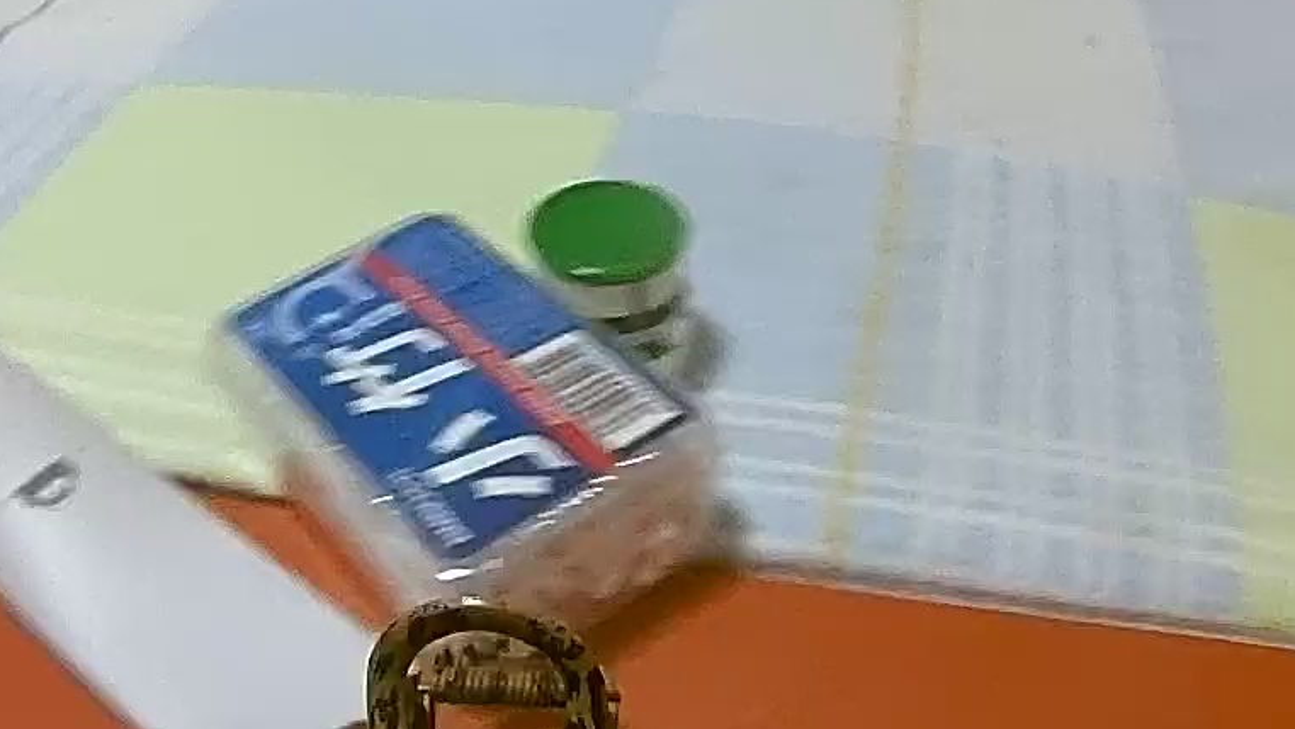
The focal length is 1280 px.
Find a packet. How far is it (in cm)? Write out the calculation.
Pixel: (468, 388)
Opposite edges: (355, 544), (579, 314)
Span in pixels = √((579 − 355)² + (544 − 314)²) = 321 px
Physical span ≈ 5.5 cm
Depth = focal length × physical span ÷ span in pixels = 1280 × 5.5 ÷ 321 = 21.9 cm
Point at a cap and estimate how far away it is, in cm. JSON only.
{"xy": [607, 235], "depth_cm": 23.2}
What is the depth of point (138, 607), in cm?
21.0
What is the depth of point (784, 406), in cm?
23.9
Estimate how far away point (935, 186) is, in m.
0.284
